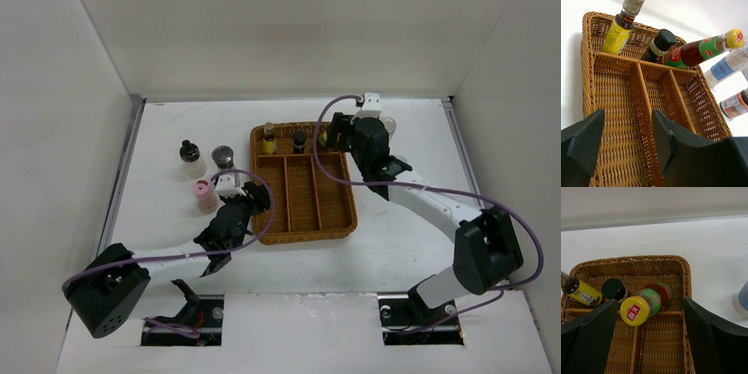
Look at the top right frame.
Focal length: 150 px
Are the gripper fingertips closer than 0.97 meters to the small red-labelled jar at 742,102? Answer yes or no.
yes
